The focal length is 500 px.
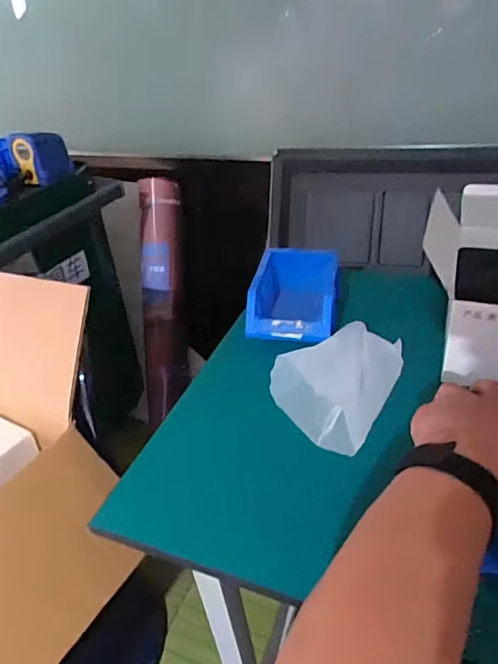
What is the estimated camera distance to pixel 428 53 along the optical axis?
147.8cm

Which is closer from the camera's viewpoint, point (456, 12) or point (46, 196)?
point (46, 196)

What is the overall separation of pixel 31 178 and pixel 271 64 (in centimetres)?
144.0

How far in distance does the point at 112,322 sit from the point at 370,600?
1159 millimetres

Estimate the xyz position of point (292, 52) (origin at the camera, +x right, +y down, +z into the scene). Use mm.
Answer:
(179, -1157, 2077)

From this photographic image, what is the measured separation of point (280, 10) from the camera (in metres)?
2.039

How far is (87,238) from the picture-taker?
47.24 inches

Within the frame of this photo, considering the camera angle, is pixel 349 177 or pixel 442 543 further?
pixel 349 177

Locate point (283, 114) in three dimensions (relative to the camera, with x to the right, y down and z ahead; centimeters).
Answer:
(14.6, -91.5, 211.1)

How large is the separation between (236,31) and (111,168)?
822 mm

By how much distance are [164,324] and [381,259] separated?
647 millimetres

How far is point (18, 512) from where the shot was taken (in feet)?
2.002

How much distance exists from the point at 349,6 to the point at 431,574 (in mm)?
2059

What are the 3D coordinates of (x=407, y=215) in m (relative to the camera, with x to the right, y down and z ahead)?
(0.303, -0.223, 0.963)

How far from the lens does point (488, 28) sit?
132.2 centimetres

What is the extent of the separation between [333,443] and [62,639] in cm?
38.3

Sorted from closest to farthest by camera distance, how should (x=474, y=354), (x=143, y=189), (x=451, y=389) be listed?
(x=451, y=389), (x=474, y=354), (x=143, y=189)

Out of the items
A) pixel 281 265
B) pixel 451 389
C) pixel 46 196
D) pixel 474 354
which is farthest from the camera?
pixel 46 196

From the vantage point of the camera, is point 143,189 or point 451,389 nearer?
point 451,389

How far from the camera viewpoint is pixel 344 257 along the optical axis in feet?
3.580

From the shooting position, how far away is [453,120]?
1380 mm

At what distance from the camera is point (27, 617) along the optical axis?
566 millimetres

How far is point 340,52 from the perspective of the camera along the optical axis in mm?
1817
